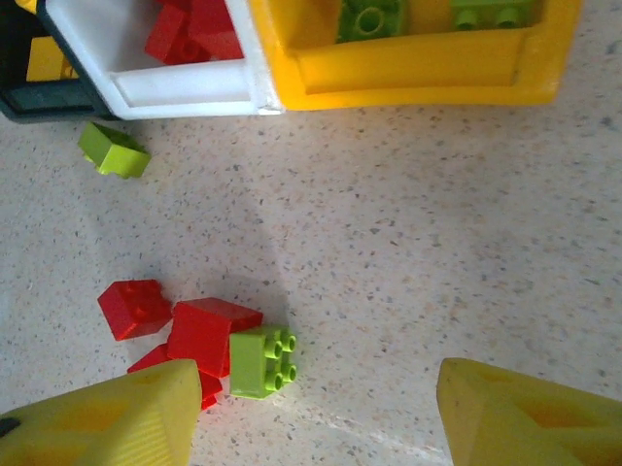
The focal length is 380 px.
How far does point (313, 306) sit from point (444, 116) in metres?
0.120

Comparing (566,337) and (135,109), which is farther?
(135,109)

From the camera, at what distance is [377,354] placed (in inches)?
7.67

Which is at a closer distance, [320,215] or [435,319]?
[435,319]

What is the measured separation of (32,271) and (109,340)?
0.357ft

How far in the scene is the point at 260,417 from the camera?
22.0 cm

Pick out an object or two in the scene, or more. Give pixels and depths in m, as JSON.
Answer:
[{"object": "stray green brick", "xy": [114, 150], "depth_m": 0.243}, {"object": "table", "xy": [437, 252], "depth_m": 0.186}, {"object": "lime four-stud brick", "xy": [260, 362], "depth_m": 0.186}]

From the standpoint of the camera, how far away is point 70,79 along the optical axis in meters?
0.243

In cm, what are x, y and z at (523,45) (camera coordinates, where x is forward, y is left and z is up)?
(13.6, -7.6, 6.9)

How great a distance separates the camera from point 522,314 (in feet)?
0.555

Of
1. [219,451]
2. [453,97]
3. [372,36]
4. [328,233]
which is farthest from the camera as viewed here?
[219,451]

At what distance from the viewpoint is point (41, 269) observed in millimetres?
313

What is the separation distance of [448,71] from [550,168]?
0.212 feet

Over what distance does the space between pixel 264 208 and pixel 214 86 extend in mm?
72

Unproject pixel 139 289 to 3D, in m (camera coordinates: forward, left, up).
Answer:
(0.239, 0.109, -0.033)

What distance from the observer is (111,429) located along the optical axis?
0.060 meters

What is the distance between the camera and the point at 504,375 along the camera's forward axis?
7.9cm

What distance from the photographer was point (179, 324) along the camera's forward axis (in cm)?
20.9
